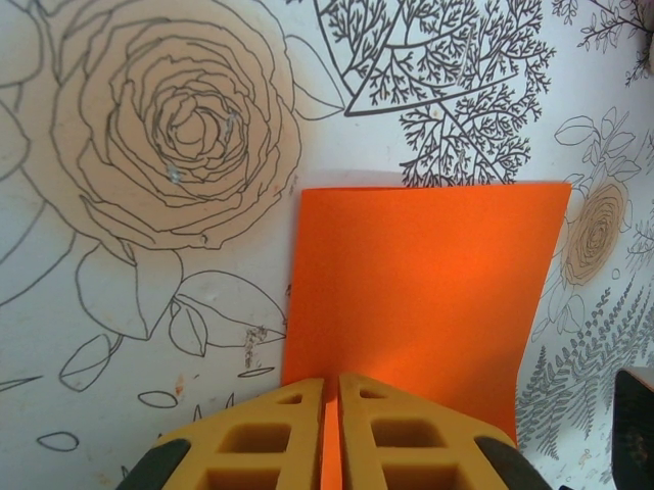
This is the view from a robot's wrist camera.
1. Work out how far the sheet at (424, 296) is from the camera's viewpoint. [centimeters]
10.2 centimeters
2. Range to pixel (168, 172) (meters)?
0.061 meters
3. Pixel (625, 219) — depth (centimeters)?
15.5 centimeters
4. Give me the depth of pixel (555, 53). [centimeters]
10.0 centimeters
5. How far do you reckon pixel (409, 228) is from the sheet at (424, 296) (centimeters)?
2.1 centimeters
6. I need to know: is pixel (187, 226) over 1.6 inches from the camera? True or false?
true
